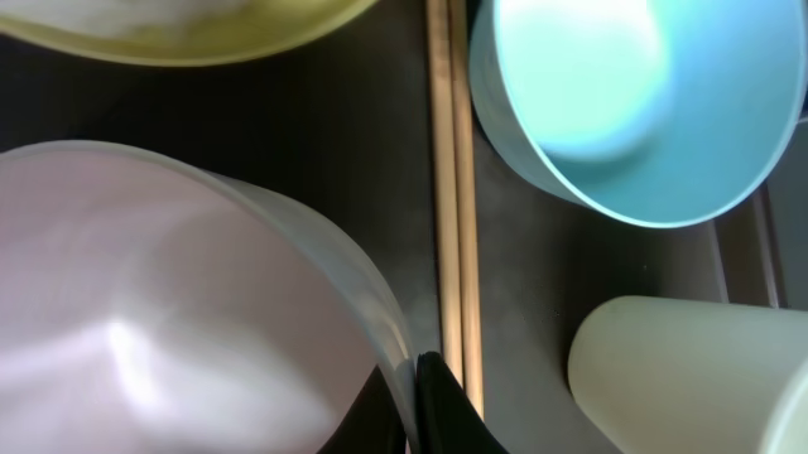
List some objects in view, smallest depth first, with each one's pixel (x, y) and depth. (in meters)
1. white cup: [657, 376]; 0.128 m
2. yellow bowl: [263, 28]; 0.133 m
3. wooden chopstick: [438, 124]; 0.159 m
4. wooden chopstick: [462, 110]; 0.160 m
5. light blue cup: [659, 114]; 0.174 m

